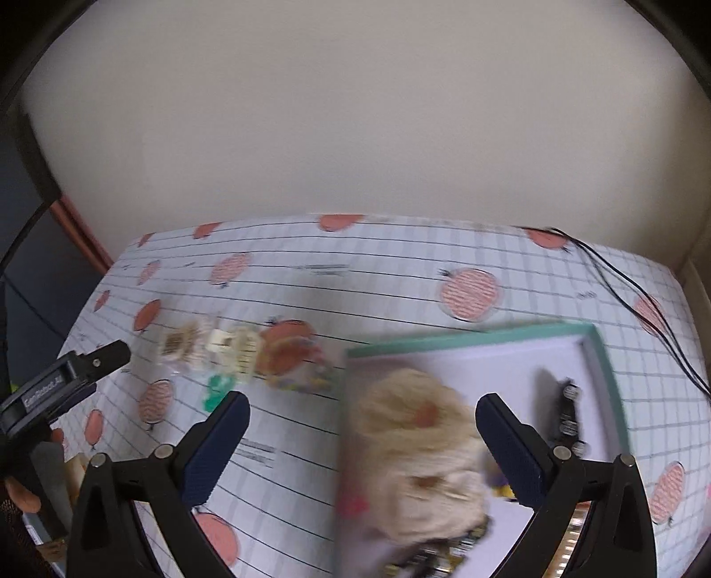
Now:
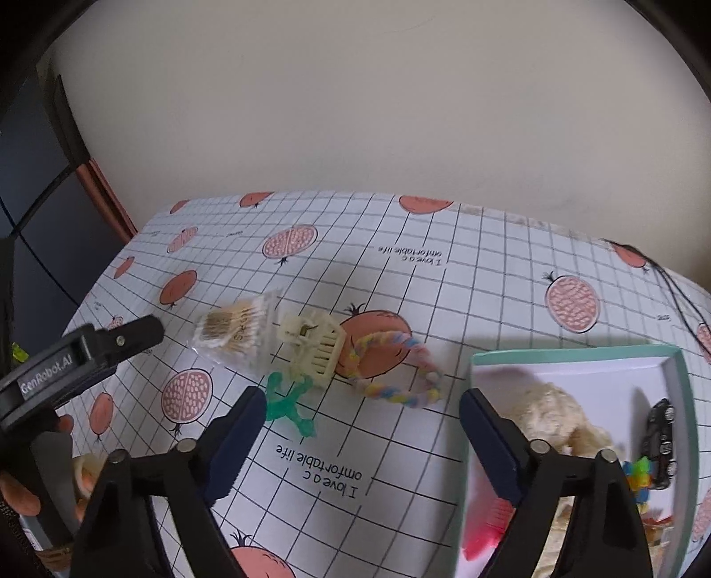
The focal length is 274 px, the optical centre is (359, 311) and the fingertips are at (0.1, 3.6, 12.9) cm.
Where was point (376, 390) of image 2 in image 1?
[283, 382]
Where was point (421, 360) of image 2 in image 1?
[318, 357]
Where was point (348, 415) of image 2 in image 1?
[263, 403]
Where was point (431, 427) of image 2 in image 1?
[320, 409]
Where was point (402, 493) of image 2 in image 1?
[302, 462]
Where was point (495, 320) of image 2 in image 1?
[387, 318]
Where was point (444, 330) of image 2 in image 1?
[340, 331]
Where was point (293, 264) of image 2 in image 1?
[231, 288]
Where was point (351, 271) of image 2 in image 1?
[274, 290]
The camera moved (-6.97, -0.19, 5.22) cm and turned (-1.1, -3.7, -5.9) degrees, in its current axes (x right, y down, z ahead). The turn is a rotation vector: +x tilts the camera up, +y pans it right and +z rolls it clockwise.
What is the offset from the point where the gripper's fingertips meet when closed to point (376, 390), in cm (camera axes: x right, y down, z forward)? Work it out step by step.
Same point in image 1: (283, 382)
Lens distortion: too large to triangulate
Depth by eye ≈ 18.5 cm
Right of the camera ≈ 1.2 cm
Down from the camera ≈ 5.5 cm
From the fingertips = (right, down, depth) − fingertips = (1.2, 5.5, 18.5) − (0.1, 3.6, 12.9) = (1.1, 1.9, 5.6) cm
If I closed now, would that point be between the fingertips? no
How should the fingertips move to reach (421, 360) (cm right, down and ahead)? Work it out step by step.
Same point in image 1: (318, 357)
Lens distortion: small
With the camera's turn undone = (318, 357) rotated by (1.1, 3.7, 5.9) degrees = (332, 348)
Disparity in x = 332 − 421 = -89 px
Pixels from centre = 332 − 359 = -27 px
Depth = (focal length × move right − pixels from centre × move ahead) ÷ disparity = (274 × (-6.97) − (-27) × 5.22) ÷ (-89) = (-1909.78 − (-140.94)) ÷ (-89) = -1768.84 ÷ (-89) = 19.9 cm
Right of the camera ≈ 4.7 cm
Down from the camera ≈ 3.7 cm
From the fingertips = (right, down, depth) − fingertips = (4.7, 3.7, 19.9) − (0.1, 3.6, 12.9) = (4.6, 0.1, 7.0) cm
If I closed now, would that point be between the fingertips? no
